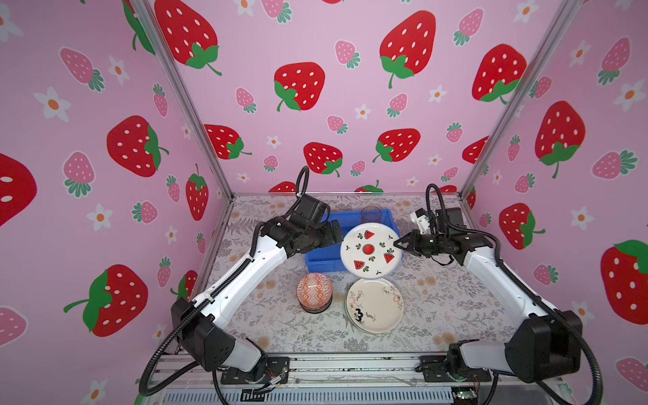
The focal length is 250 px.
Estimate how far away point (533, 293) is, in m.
0.462
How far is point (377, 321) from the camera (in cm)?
83.5
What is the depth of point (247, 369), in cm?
62.7
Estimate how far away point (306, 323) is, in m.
0.851
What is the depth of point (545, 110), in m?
0.782
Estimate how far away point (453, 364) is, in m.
0.674
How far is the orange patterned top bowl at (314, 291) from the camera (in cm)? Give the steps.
Edge pixels: (301, 304), (327, 278)
True size ~ 11.8 cm
Size in pixels = sqrt((327 - 301)**2 + (304 - 278)**2) = 37 px
Distance from the camera = focal length * true size / size in pixels = 250 * 11.8 / 37 = 79.7 cm
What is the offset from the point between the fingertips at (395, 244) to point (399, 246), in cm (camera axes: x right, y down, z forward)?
0.7, 0.5, -2.8
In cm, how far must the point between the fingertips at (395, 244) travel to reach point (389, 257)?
5.1
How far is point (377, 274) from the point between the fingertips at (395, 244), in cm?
12.2
